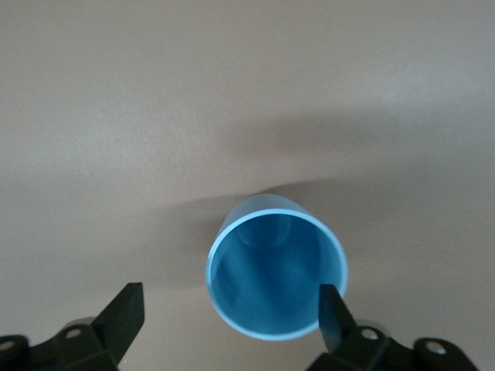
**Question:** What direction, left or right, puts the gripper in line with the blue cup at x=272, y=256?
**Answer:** Right

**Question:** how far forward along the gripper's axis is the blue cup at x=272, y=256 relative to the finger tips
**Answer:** 8.7cm

